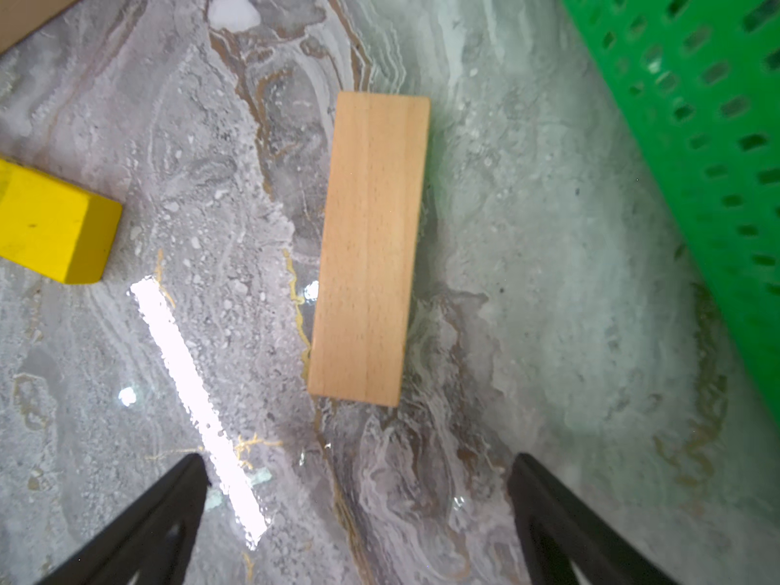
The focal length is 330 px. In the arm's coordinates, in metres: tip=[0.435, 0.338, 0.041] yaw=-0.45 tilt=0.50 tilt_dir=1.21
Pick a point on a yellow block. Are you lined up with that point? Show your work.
Yellow block: pixel (27, 216)
Spot straight below the gripper: (358, 442)
Offset right in the picture ≈ -0.112 m
Offset up in the picture ≈ 0.073 m
Picture right, in the arm's axes = (cos(yaw), sin(yaw)) = (cos(-0.45), sin(-0.45)) = (0.900, -0.435)
Picture up, in the arm's axes = (-sin(yaw), cos(yaw)) = (0.435, 0.900)
Move = offset right * picture right + offset up * picture up = -0.112 * (0.900, -0.435) + 0.073 * (0.435, 0.900) = (-0.069, 0.114) m
New position = tip + move = (0.435, 0.338) + (-0.069, 0.114) = (0.366, 0.452) m
Distance to move = sqrt((-0.069)^2 + 0.114^2) = 0.133 m
Lined up (within 0.02 m)? 0.133 >= 0.02, so no
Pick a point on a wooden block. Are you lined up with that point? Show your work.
Wooden block: pixel (380, 125)
Spot straight below the gripper: (358, 442)
Offset right in the picture ≈ 0.008 m
Offset up in the picture ≈ 0.097 m
Picture right, in the arm's axes = (cos(yaw), sin(yaw)) = (cos(-0.45), sin(-0.45)) = (0.900, -0.435)
Picture up, in the arm's axes = (-sin(yaw), cos(yaw)) = (0.435, 0.900)
Move = offset right * picture right + offset up * picture up = 0.008 * (0.900, -0.435) + 0.097 * (0.435, 0.900) = (0.049, 0.084) m
New position = tip + move = (0.435, 0.338) + (0.049, 0.084) = (0.484, 0.422) m
Distance to move = sqrt(0.049^2 + 0.084^2) = 0.097 m
Lined up (within 0.02 m)? 0.097 >= 0.02, so no
